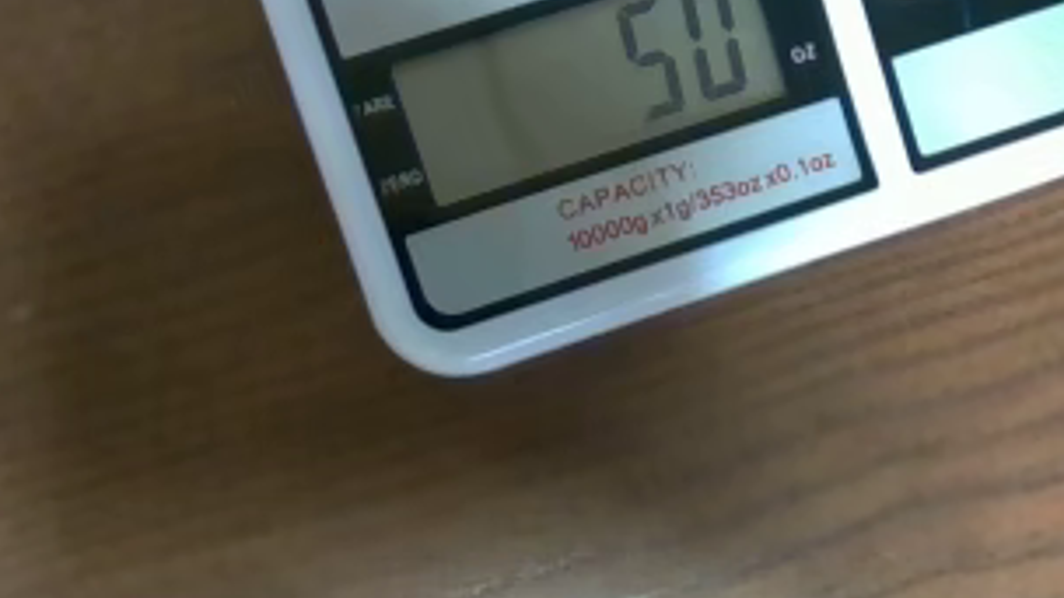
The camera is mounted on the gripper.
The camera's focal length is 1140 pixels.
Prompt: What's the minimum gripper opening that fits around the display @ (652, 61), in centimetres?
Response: 1.9 cm

